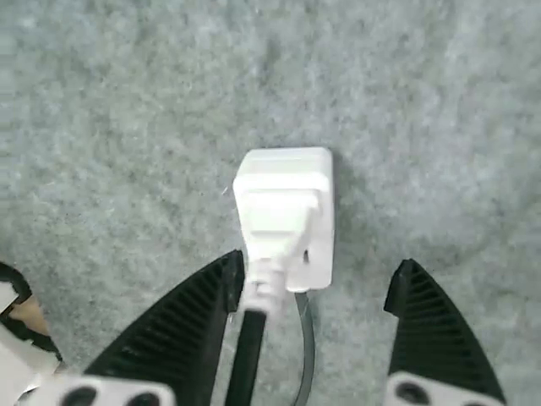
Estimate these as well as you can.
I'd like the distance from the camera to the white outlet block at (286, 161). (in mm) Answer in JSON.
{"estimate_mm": 121}

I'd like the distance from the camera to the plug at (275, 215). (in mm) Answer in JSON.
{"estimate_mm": 116}

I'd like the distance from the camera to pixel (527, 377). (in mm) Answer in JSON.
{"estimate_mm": 165}

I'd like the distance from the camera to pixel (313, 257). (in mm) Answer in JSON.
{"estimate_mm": 129}

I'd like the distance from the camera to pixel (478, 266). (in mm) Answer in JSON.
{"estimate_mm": 141}

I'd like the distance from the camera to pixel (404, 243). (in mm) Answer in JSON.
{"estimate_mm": 141}

